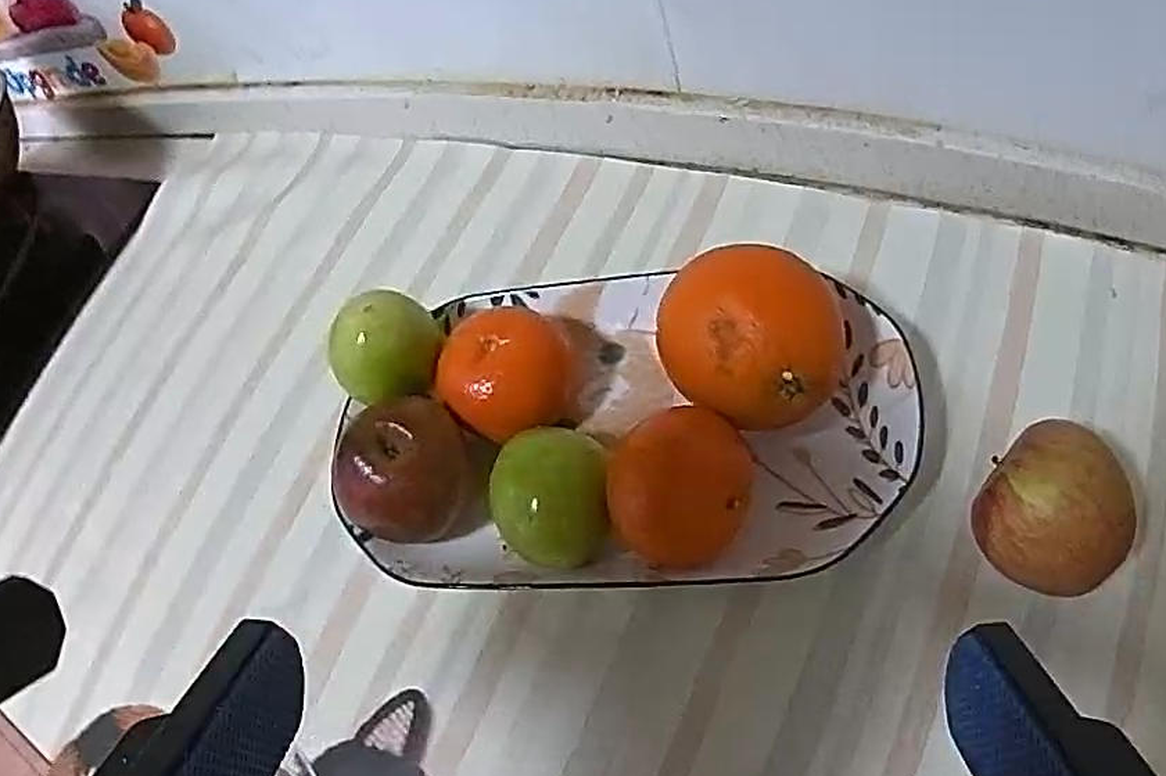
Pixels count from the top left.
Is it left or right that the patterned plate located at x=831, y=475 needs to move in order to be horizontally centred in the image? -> left
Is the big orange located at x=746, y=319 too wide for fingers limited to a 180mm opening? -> No.
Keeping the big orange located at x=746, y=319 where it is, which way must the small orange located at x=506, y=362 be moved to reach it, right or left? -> right
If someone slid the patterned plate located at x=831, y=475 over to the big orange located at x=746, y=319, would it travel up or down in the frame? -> up
